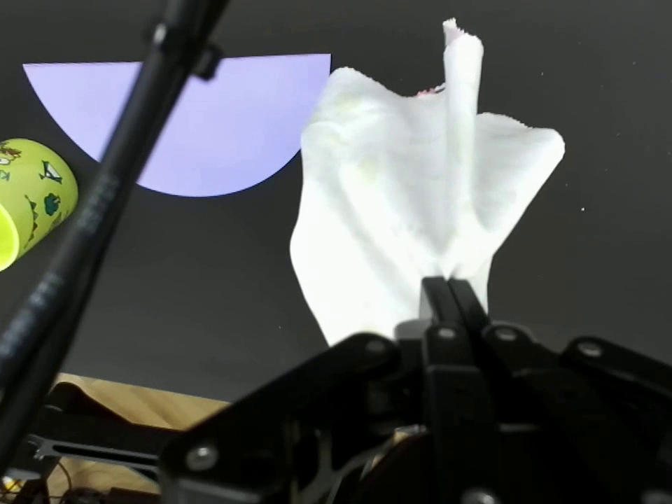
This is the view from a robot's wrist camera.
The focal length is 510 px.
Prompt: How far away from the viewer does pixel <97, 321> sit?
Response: 0.576 m

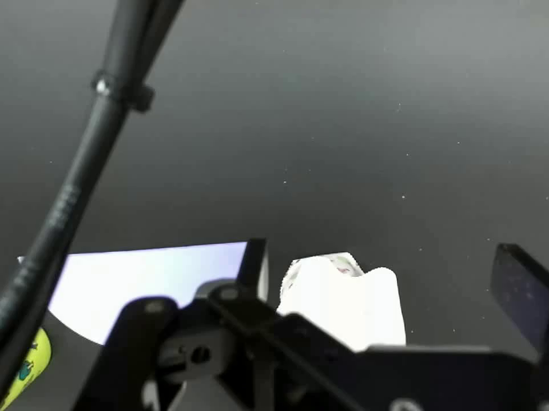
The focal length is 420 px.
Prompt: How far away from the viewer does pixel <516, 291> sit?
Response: 0.137 m

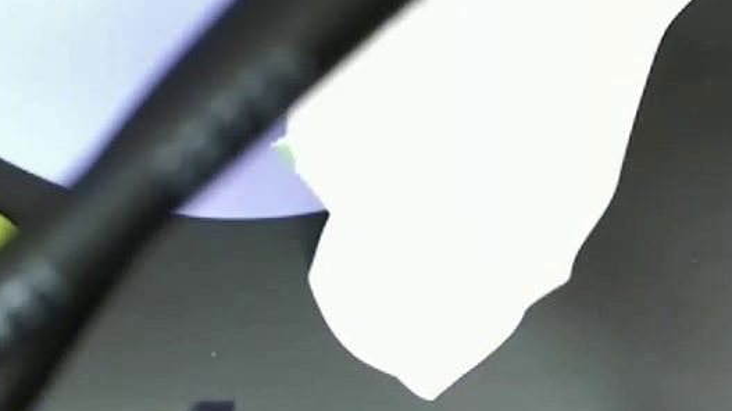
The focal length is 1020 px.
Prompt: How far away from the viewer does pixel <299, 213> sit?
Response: 0.356 m

